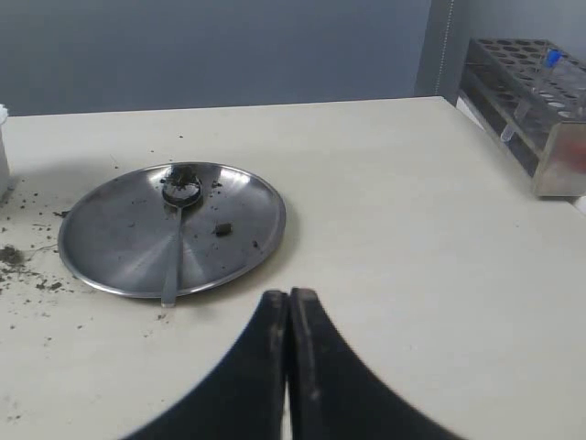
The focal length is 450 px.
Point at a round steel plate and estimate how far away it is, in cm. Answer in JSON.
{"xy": [120, 230], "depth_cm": 42.8}
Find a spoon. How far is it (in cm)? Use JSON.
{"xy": [175, 240], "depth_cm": 41.5}
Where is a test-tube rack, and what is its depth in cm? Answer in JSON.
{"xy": [536, 104], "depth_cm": 47.9}
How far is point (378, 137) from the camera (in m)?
0.61
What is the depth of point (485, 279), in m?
0.39
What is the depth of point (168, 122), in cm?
63.9
